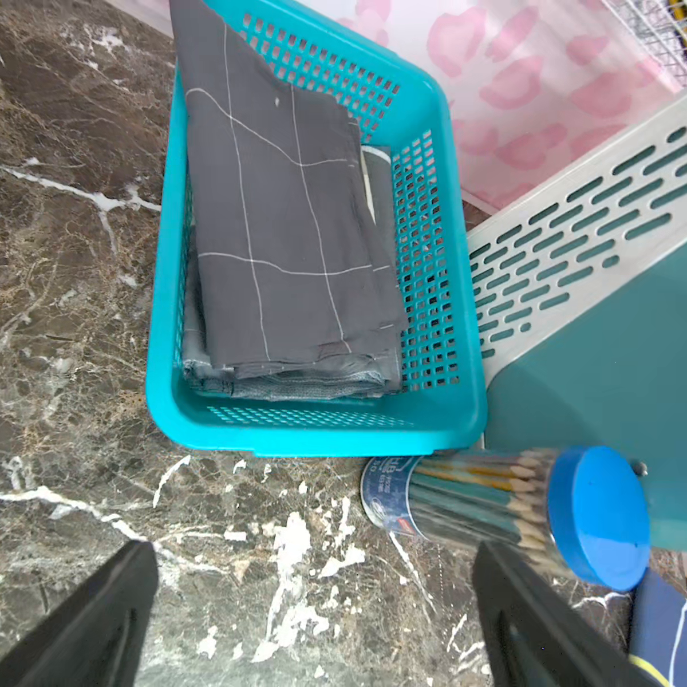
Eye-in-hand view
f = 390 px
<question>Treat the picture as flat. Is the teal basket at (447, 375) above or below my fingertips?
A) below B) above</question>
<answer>B</answer>
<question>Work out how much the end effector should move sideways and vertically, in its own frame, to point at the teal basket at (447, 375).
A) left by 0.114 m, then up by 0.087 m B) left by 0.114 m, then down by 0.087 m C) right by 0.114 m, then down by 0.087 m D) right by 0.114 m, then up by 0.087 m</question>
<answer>C</answer>
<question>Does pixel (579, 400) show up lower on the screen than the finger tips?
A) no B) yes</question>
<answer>A</answer>
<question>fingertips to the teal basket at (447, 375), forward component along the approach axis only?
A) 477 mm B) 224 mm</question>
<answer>B</answer>
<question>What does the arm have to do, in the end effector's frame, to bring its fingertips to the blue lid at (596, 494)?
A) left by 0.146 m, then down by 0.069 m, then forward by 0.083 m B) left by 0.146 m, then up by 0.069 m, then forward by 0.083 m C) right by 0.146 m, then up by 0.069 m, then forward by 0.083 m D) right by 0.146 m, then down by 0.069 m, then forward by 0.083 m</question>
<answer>D</answer>
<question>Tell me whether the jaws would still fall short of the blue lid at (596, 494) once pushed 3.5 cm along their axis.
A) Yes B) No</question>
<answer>A</answer>
